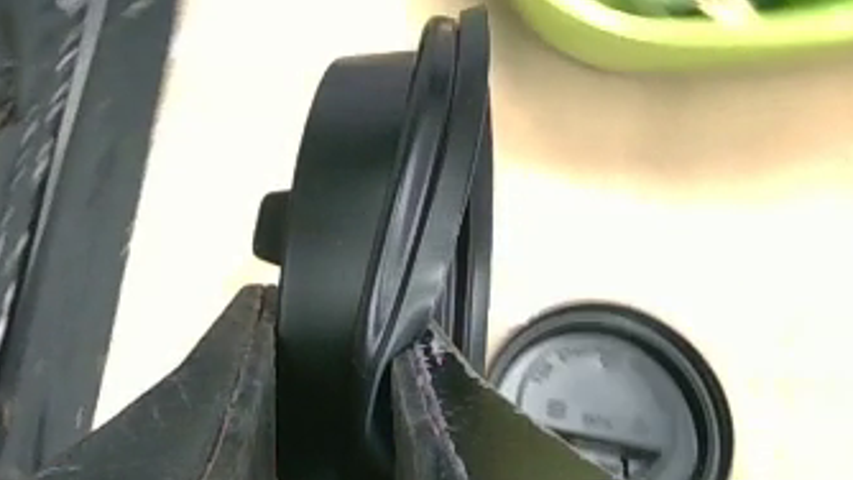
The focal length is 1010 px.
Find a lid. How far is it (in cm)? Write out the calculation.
Location: (598, 371)
Endpoints: (529, 322), (729, 464)
Apparent span = √((729 - 529)² + (464 - 322)²) = 245 px
True span ≈ 8.6 cm
Distance = focal length · true span / apparent span = 1010 · 8.6 / 245 = 35.5 cm
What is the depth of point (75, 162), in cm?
41.1
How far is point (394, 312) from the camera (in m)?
0.12
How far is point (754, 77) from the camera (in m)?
0.43
